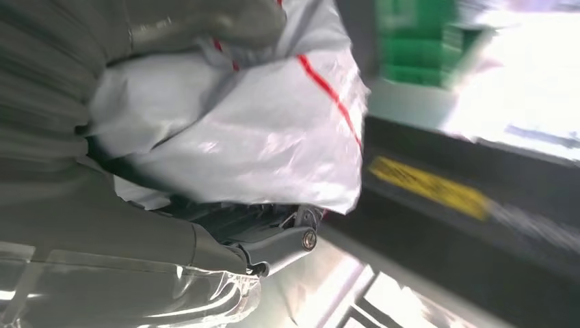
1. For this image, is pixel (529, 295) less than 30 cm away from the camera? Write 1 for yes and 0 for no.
1
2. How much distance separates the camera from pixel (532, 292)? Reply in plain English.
The camera is 15.5 cm from pixel (532, 292).
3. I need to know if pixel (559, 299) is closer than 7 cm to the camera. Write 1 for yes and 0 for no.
0
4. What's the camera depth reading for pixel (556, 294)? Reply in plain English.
Estimated at 15.1 cm.
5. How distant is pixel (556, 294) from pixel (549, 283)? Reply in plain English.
About 0.5 cm, straight-line.
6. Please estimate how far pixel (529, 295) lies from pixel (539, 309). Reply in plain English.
I get 0.7 cm.
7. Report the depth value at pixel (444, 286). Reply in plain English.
About 17.3 cm.
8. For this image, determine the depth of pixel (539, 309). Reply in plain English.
Roughly 15.0 cm from the viewpoint.
